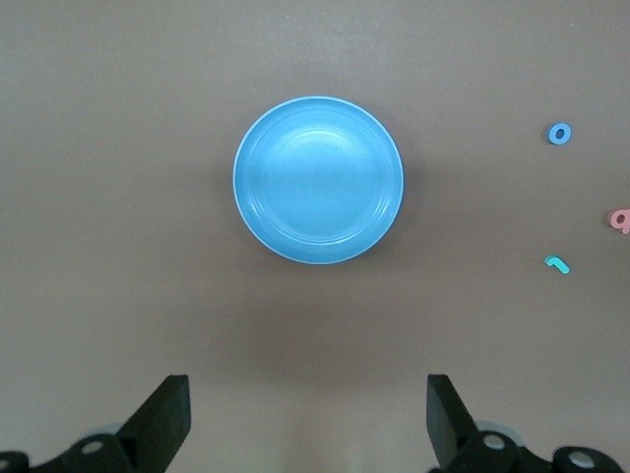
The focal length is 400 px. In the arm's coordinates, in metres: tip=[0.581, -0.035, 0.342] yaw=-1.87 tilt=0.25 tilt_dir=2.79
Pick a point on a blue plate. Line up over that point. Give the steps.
Blue plate: pixel (318, 172)
Spot straight below the gripper: (329, 188)
Error right in the image: about -0.013 m
Error up in the image: about 0.020 m
Image right, in the arm's axes = (cos(yaw), sin(yaw)) = (cos(-1.87), sin(-1.87)) = (-0.295, -0.956)
Image up, in the arm's axes = (-sin(yaw), cos(yaw)) = (0.956, -0.295)
Move = error right * image right + error up * image up = -0.013 * (-0.295, -0.956) + 0.020 * (0.956, -0.295) = (0.023, 0.007) m
New position = tip + move = (0.581, -0.035) + (0.023, 0.007) = (0.604, -0.028) m
Distance to move = sqrt(0.023^2 + 0.007^2) = 0.024 m
Already lined up (within 0.02 m)? 0.024 >= 0.02, so no
